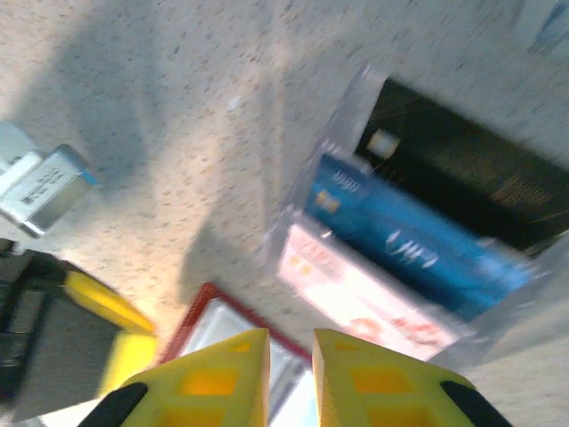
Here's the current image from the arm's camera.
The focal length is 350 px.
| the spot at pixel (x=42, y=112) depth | 28.6 centimetres |
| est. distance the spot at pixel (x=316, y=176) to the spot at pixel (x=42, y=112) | 25.8 centimetres |
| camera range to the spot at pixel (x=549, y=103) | 17.4 centimetres |
